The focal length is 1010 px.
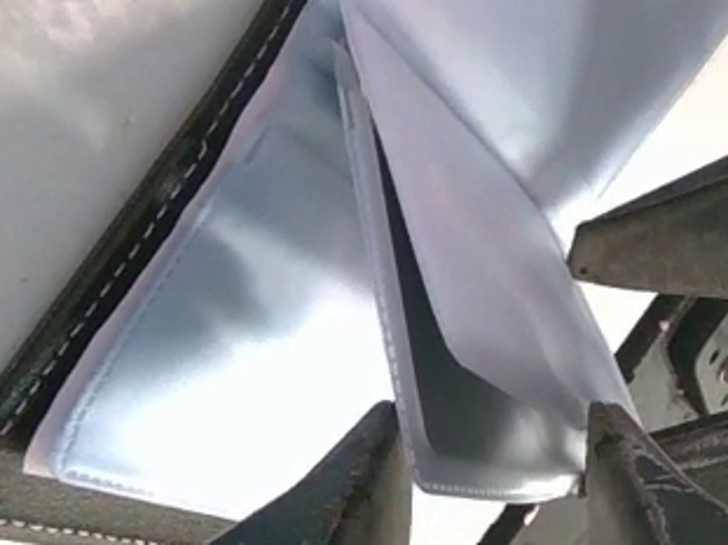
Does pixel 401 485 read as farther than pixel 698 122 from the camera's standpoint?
No

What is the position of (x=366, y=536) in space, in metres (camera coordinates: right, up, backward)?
(0.000, -0.026, -0.099)

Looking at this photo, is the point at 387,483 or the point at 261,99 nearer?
the point at 387,483

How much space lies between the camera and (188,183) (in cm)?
13.8

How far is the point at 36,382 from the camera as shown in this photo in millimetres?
136

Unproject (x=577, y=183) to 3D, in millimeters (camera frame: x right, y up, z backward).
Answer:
(42, 18, -196)

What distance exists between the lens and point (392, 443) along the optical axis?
0.410 feet

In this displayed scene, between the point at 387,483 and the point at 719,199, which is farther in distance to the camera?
the point at 719,199

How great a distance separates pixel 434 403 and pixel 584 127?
0.273 feet

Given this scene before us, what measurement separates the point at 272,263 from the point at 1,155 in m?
0.046

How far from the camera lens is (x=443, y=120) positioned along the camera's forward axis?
0.516ft

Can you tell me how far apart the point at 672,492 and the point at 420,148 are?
65mm

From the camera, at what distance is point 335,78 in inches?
5.67

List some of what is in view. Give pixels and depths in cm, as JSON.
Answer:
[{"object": "holder", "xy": [45, 497], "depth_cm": 14.7}]

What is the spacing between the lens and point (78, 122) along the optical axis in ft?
0.406

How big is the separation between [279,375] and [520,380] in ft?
0.155

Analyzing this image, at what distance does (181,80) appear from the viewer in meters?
0.131

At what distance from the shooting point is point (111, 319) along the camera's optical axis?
0.140 m
